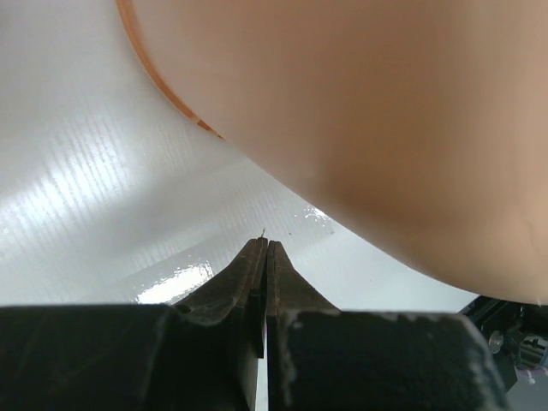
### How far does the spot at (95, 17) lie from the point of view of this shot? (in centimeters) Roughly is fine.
23 centimeters

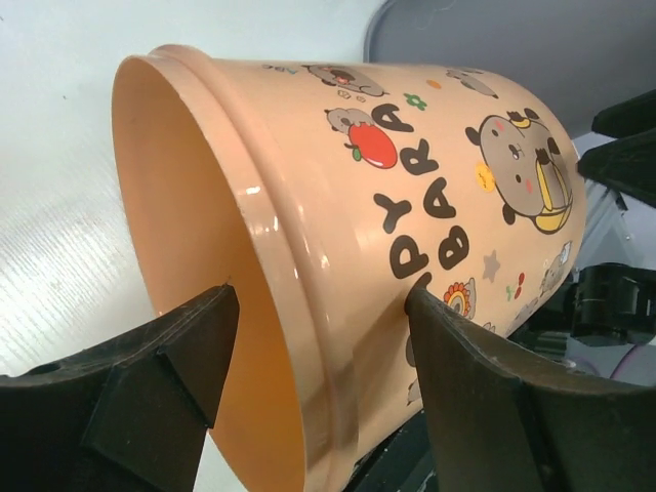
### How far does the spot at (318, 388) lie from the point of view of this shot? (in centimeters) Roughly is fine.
12 centimeters

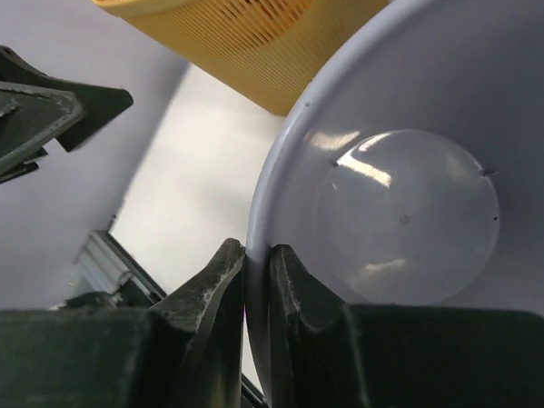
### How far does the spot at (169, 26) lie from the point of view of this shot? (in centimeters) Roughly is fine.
34 centimeters

